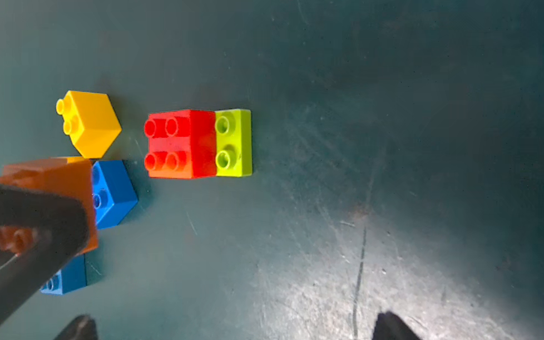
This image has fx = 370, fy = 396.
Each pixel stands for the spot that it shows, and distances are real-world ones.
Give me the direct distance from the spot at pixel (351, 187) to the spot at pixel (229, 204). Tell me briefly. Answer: Just about 66 millimeters.
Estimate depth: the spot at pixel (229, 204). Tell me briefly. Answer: I'd say 202 millimeters.
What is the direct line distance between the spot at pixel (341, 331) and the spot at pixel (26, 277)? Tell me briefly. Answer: 127 millimeters or so.
